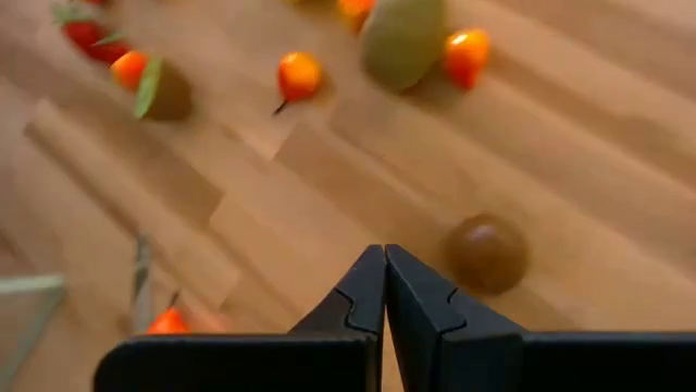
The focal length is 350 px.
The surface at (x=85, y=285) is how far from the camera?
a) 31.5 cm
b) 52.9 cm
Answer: a) 31.5 cm
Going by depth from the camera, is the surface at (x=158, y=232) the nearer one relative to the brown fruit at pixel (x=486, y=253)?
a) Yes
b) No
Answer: b) No
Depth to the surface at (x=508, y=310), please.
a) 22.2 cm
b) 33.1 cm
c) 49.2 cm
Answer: a) 22.2 cm
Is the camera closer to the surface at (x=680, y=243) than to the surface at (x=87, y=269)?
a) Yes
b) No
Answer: a) Yes
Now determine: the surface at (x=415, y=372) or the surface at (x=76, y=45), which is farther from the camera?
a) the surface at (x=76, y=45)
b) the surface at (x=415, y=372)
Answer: a) the surface at (x=76, y=45)
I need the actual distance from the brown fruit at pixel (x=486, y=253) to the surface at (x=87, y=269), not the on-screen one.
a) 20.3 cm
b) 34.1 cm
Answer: b) 34.1 cm
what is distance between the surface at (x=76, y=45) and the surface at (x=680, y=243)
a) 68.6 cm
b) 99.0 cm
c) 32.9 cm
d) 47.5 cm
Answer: d) 47.5 cm
